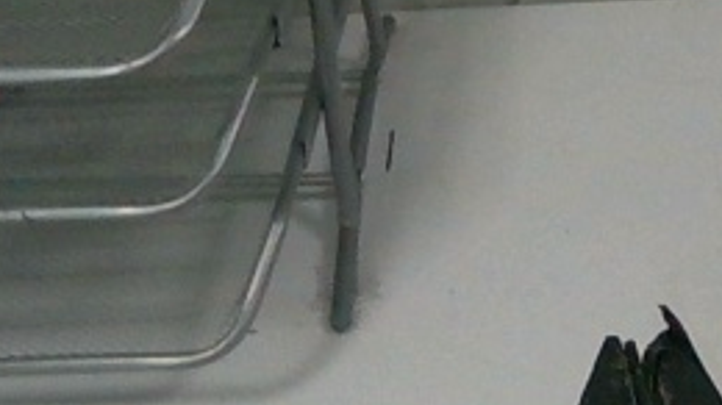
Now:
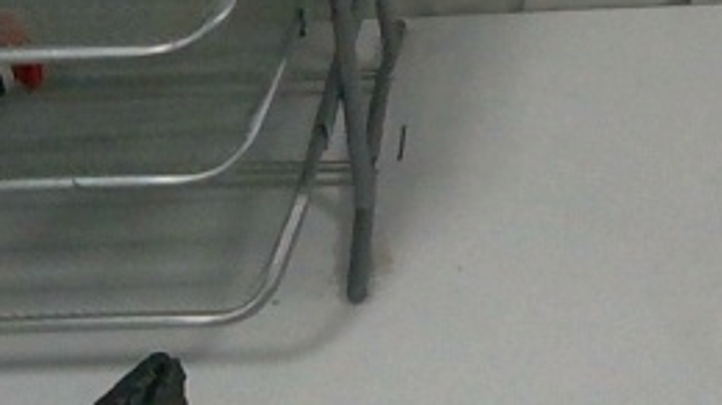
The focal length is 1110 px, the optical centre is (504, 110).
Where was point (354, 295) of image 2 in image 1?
[337, 323]
